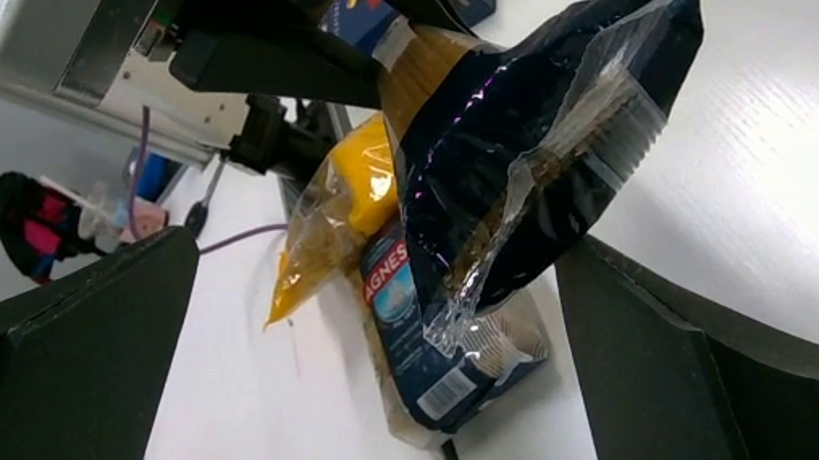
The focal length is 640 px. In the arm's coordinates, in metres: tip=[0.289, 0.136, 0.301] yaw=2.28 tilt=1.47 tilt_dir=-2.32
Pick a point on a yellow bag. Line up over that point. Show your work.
Yellow bag: pixel (349, 199)
Going straight down, the gripper lands at: (804, 404)
Gap right in the picture ≈ -0.279 m
Gap up in the picture ≈ 0.195 m
Picture right, in the arm's axes = (cos(yaw), sin(yaw)) = (cos(2.28), sin(2.28)) = (-0.651, 0.759)
Picture up, in the arm's axes = (-sin(yaw), cos(yaw)) = (-0.759, -0.651)
Move = gap right × picture right + gap up × picture up = -0.279 × (-0.651, 0.759) + 0.195 × (-0.759, -0.651) = (0.034, -0.339) m
Target = tip + move = (0.289, 0.136) + (0.034, -0.339) = (0.323, -0.203) m
Length of the move = √(0.034² + (-0.339)²) = 0.341 m
Already lined up (within 0.02 m)? 0.341 ≥ 0.02, so no
